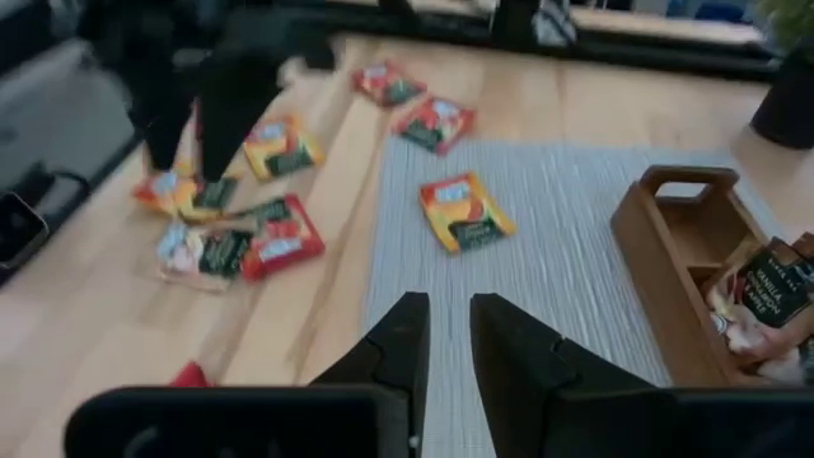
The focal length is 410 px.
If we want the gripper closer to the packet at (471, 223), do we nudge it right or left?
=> right
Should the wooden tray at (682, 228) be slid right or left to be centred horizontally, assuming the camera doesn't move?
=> left
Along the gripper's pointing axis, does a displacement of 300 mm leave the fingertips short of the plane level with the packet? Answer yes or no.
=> no
